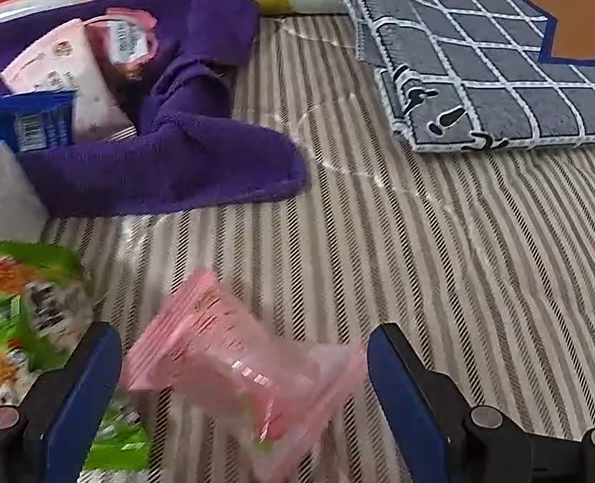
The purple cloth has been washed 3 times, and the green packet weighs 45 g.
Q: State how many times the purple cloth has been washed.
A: The purple cloth has been washed 3 times.
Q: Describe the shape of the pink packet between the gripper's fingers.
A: It is roughly rectangular and puffed up in the middle, with flat ends.
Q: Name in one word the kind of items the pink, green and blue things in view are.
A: Packets
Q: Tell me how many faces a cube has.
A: A cube has six faces.
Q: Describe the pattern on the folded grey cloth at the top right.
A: White grid lines
Q: Judge whether the striped bed @ (503, 292) lies more than 20 centimetres away from the camera. Format: JSON
A: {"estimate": false}
Q: Tell me the distance from the viewpoint to point (275, 172). Use cm. Format: JSON
A: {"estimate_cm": 20.1}
